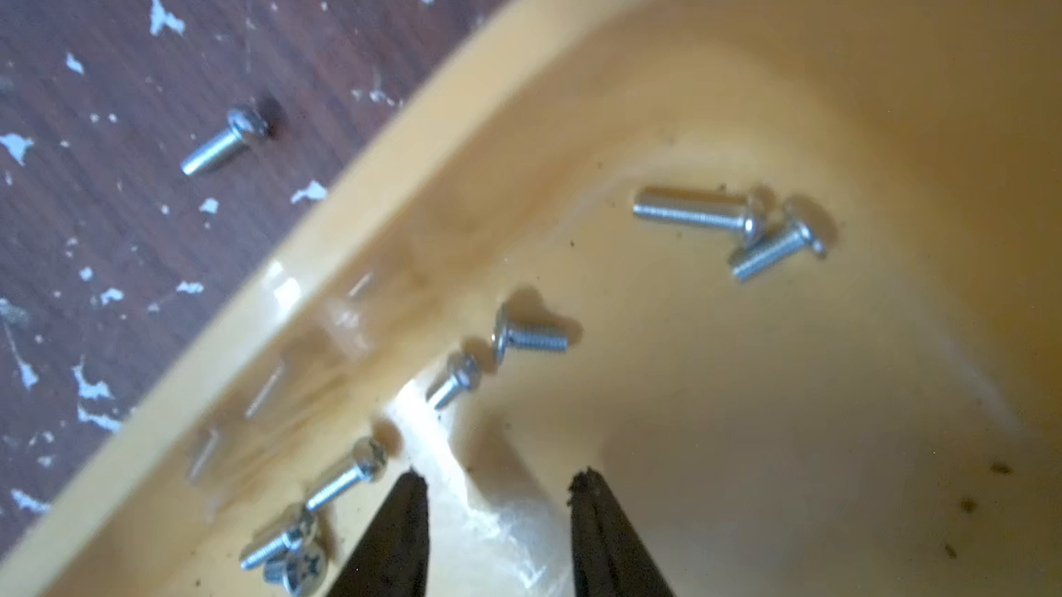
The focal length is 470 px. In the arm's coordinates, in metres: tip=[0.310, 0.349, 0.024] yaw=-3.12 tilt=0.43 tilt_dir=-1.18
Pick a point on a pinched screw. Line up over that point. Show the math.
Pinched screw: at (461, 376)
Where the gripper would land: (504, 470)
Gap right in the picture ≈ -0.010 m
Gap up in the picture ≈ 0.020 m
Picture right, in the arm's axes = (cos(yaw), sin(yaw)) = (cos(-3.12), sin(-3.12)) = (-1.000, -0.022)
Picture up, in the arm's axes = (-sin(yaw), cos(yaw)) = (0.022, -1.000)
Move = gap right × picture right + gap up × picture up = -0.010 × (-1.000, -0.022) + 0.020 × (0.022, -1.000) = (0.010, -0.020) m
New position = tip + move = (0.310, 0.349) + (0.010, -0.020) = (0.320, 0.329) m
Length of the move = √(0.010² + (-0.020)²) = 0.022 m
Lined up already (within 0.02 m)? 0.022 ≥ 0.02, so no
